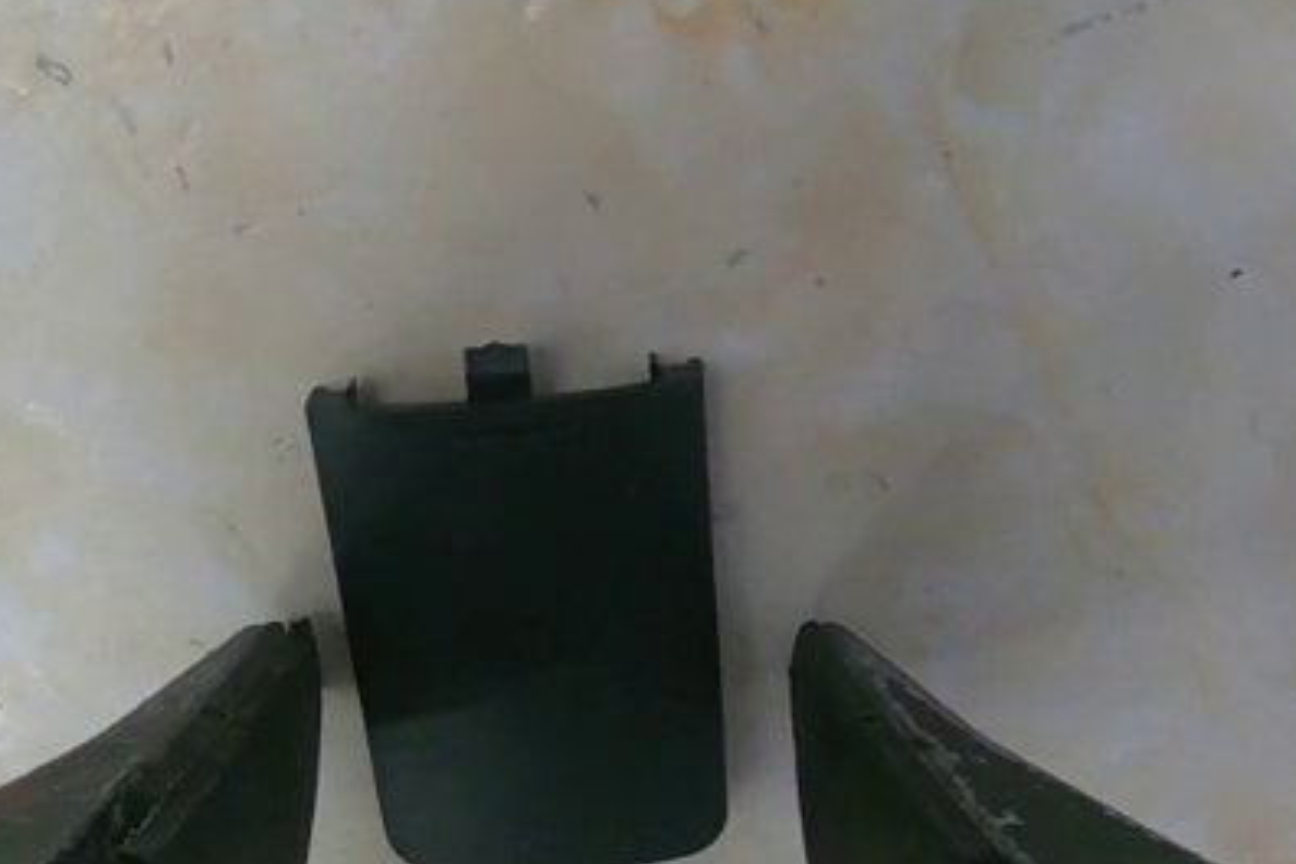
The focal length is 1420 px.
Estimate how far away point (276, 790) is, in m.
0.127
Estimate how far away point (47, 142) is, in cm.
13.0
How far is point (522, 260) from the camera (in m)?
0.134
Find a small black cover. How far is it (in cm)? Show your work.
Location: (508, 499)
Endpoints: (343, 619), (716, 597)
Span in pixels = √((716 − 343)² + (619 − 597)²) = 374 px
True span ≈ 3.8 cm
Depth = focal length × true span / span in pixels = 1420 × 3.8 / 374 = 14.4 cm
